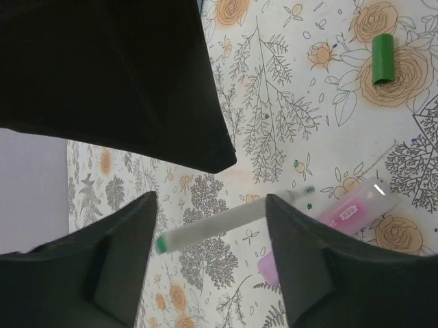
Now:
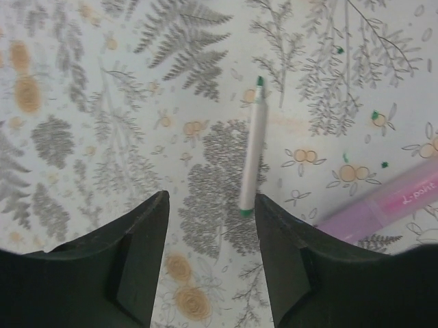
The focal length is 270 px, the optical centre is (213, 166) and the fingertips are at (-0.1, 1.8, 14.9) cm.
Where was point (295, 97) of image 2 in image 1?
[243, 153]
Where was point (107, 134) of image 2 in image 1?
[141, 187]
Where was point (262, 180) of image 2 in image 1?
[227, 221]
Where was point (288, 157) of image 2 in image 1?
[242, 201]
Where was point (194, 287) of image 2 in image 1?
[188, 317]
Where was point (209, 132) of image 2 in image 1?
[194, 183]
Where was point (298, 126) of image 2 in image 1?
[246, 176]
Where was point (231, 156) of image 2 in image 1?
[207, 201]
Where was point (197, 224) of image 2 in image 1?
[188, 258]
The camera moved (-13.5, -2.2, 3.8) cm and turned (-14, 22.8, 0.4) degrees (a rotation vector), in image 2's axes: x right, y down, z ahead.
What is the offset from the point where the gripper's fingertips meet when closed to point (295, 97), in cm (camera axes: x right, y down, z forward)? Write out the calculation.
Match in image 1: (243, 153)
Lens distortion: small
Corrected for the turn = (243, 153) rotated by (14, -22.8, -0.4) degrees = (131, 82)
Disparity in x = 131 - 295 = -164 px
Pixels from centre = 131 - 213 = -82 px
Depth = (focal length * move right - pixels from centre * move ahead) / disparity = (270 * (-13.5) - (-82) * 3.8) / (-164) = (-3645 - (-311.6)) / (-164) = -3333.4 / (-164) = 20.3 cm
Right of the camera = (x - centre x) * depth / focal length = (295 - 213) * 20.3 / 270 = 6.2 cm
Down from the camera = (y - centre y) * depth / focal length = (97 - 166) * 20.3 / 270 = -5.2 cm
From the fingertips = (right, down, depth) - fingertips = (6.2, -5.2, 20.3) - (-0.1, 1.8, 14.9) = (6.3, -7.0, 5.4) cm
Between the fingers? no
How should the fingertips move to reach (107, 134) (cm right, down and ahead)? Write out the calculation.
Match in image 1: (141, 187)
Lens distortion: small
Corrected for the turn = (141, 187) rotated by (14, -22.8, -0.4) degrees = (2, 118)
Disparity in x = 2 - 107 = -105 px
Pixels from centre = 2 - 213 = -211 px
Depth = (focal length * move right - pixels from centre * move ahead) / disparity = (270 * (-13.5) - (-211) * 3.8) / (-105) = (-3645 - (-801.8)) / (-105) = -2843.2 / (-105) = 27.1 cm
Right of the camera = (x - centre x) * depth / focal length = (107 - 213) * 27.1 / 270 = -10.6 cm
Down from the camera = (y - centre y) * depth / focal length = (134 - 166) * 27.1 / 270 = -3.2 cm
From the fingertips = (right, down, depth) - fingertips = (-10.6, -3.2, 27.1) - (-0.1, 1.8, 14.9) = (-10.5, -5.0, 12.2) cm
Between the fingers? no
